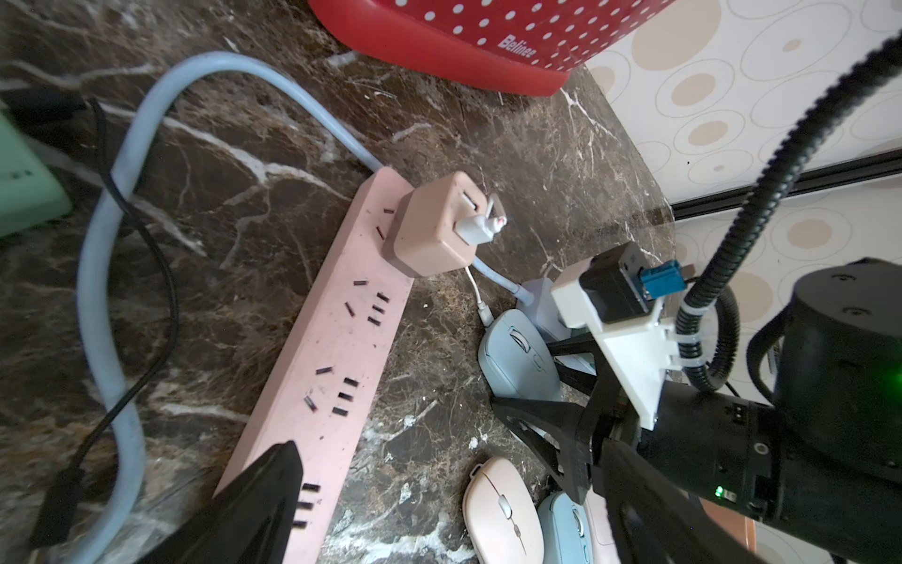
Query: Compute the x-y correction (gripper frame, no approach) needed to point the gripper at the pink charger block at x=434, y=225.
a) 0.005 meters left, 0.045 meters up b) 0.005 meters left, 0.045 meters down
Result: a) 0.005 meters left, 0.045 meters up
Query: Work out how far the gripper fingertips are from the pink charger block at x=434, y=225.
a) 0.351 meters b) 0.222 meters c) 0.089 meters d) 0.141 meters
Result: c) 0.089 meters
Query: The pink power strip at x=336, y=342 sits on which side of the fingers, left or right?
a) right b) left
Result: b) left
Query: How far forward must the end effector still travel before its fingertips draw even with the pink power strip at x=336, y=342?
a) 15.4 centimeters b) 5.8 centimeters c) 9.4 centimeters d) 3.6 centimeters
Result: b) 5.8 centimeters
